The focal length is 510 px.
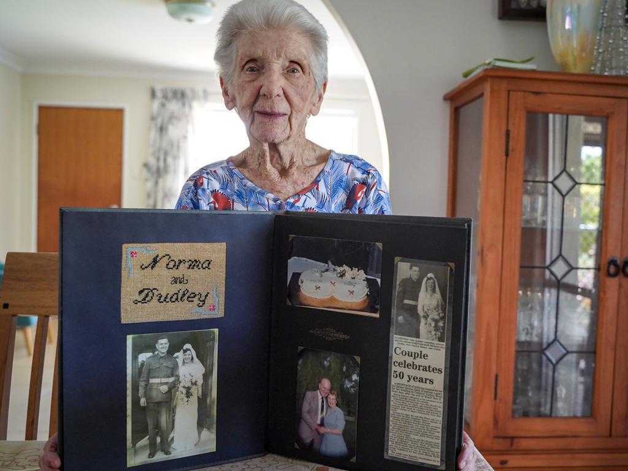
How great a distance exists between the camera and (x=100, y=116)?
5957mm

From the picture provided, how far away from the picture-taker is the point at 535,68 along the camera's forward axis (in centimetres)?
177

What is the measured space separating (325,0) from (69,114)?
491 centimetres

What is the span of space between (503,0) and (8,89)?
5.40 m

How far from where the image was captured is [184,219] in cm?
58

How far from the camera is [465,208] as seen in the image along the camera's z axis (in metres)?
2.00

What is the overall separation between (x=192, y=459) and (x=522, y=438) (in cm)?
164

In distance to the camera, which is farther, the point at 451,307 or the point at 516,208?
the point at 516,208

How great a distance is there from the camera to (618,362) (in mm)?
1909

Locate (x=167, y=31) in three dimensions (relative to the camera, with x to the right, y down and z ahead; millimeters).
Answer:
(-1265, -1764, 4430)

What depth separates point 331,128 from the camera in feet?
21.2

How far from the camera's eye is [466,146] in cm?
199

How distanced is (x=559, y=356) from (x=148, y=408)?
181 centimetres

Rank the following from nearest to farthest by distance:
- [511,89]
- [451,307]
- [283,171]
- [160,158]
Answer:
[451,307], [283,171], [511,89], [160,158]

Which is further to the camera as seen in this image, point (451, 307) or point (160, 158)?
point (160, 158)

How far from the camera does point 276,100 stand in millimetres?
903

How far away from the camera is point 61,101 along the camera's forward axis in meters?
5.89

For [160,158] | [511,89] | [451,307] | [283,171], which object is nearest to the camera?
[451,307]

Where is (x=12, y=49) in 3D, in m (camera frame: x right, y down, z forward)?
(-3.08, -1.90, 5.24)

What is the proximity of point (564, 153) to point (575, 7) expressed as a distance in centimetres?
52

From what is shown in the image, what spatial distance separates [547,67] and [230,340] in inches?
79.1

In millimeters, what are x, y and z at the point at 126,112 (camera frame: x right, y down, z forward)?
(-2188, -1436, 5980)

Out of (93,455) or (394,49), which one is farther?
(394,49)
